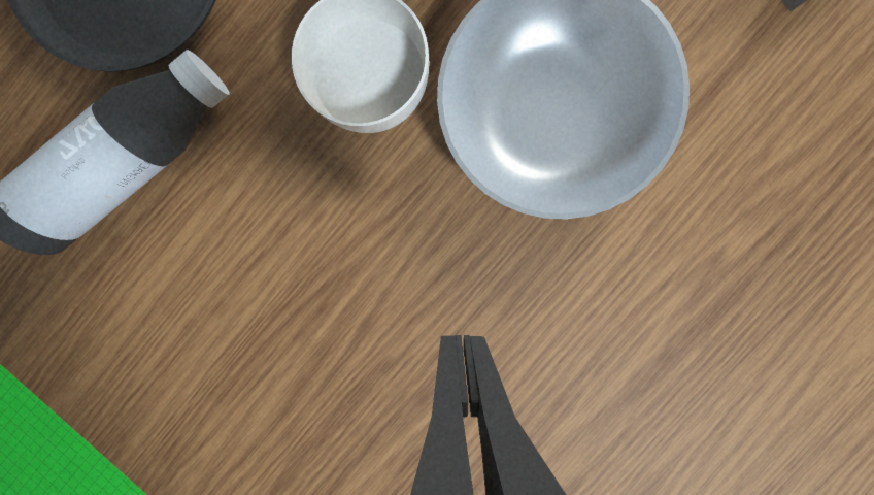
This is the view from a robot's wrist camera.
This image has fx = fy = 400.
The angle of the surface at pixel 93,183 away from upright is 41 deg.
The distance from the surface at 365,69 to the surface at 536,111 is 11.1 centimeters.
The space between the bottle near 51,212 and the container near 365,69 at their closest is 4.6 centimeters.
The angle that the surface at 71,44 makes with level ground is 23 deg.
